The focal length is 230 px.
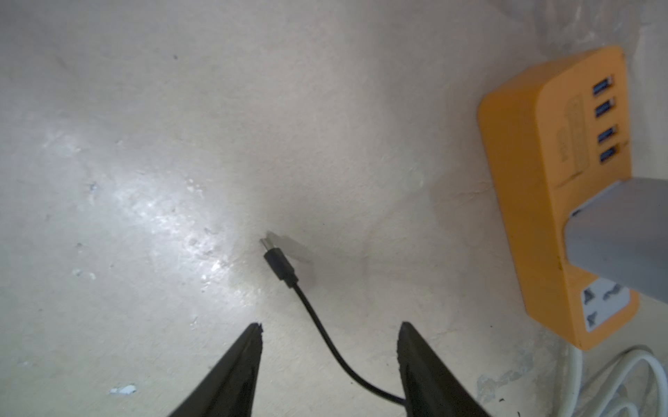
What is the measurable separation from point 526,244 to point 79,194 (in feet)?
0.747

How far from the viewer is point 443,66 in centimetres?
11.7

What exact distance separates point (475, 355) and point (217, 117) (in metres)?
0.225

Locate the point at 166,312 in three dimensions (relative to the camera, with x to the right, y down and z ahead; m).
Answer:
(-0.081, 0.049, 0.115)

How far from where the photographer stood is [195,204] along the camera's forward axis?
107 millimetres

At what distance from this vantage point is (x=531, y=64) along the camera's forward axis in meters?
0.129

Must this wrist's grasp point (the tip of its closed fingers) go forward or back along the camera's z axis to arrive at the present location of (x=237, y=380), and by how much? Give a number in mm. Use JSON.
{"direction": "back", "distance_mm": 21}

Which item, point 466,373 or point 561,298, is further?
point 466,373

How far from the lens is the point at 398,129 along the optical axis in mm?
119

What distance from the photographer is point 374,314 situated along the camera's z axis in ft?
0.478

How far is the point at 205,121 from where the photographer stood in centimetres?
9.9

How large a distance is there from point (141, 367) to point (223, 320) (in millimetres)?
45

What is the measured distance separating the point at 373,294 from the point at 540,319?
0.412 feet

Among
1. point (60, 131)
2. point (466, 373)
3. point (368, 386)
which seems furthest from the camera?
point (466, 373)

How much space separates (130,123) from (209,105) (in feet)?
0.101

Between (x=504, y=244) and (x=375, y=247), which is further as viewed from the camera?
(x=504, y=244)

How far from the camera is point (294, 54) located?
0.331 ft

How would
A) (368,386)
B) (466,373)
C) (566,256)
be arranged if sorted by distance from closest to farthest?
(566,256)
(368,386)
(466,373)

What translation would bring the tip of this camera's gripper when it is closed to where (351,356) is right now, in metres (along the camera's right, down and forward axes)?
(0.013, 0.038, 0.054)

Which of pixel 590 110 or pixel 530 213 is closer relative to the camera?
pixel 590 110

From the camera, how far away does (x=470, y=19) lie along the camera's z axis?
11.5cm

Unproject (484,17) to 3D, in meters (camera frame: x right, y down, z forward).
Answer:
(0.077, -0.088, 0.116)

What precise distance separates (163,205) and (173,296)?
43mm

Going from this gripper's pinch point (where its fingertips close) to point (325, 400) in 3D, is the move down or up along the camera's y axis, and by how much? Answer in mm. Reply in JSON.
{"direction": "down", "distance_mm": 68}

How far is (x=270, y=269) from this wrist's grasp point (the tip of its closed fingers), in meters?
0.047

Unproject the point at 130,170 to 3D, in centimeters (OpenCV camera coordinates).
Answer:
(-8.3, -1.4, 9.8)

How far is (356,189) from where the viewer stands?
0.401 feet
